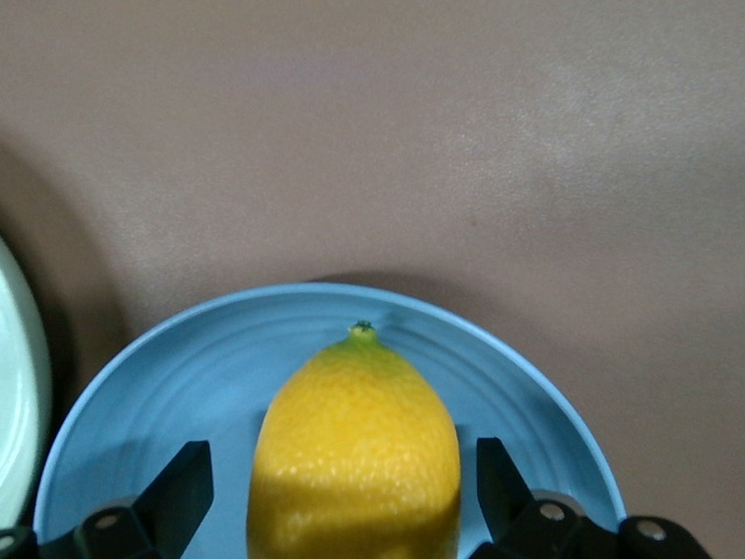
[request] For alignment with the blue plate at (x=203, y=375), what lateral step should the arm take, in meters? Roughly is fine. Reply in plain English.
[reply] The left-right offset of the blue plate at (x=203, y=375) with respect to the end effector is 0.05m left.
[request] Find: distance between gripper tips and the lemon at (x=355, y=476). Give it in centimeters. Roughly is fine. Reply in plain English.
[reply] The distance separating the lemon at (x=355, y=476) from the fingertips is 6cm.
